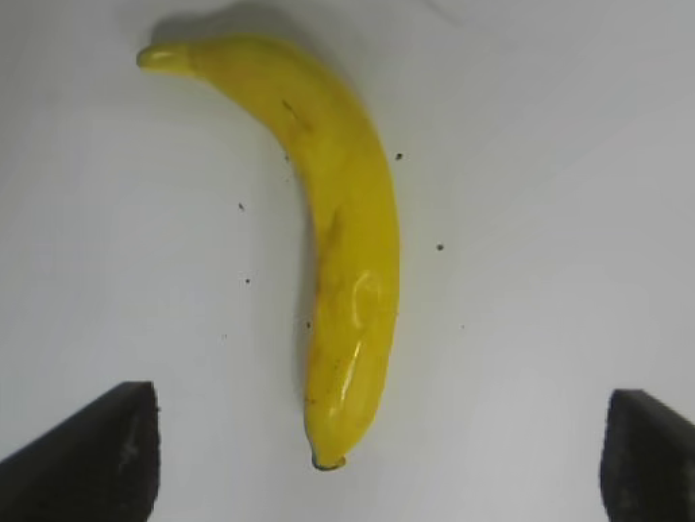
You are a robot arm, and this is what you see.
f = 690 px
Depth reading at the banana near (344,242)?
255 millimetres

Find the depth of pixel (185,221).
287 millimetres

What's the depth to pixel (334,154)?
250 millimetres

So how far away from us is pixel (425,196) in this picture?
284 millimetres

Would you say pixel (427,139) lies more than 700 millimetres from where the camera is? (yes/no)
no

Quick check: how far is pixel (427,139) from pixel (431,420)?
119 millimetres

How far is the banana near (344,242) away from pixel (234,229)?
56 millimetres

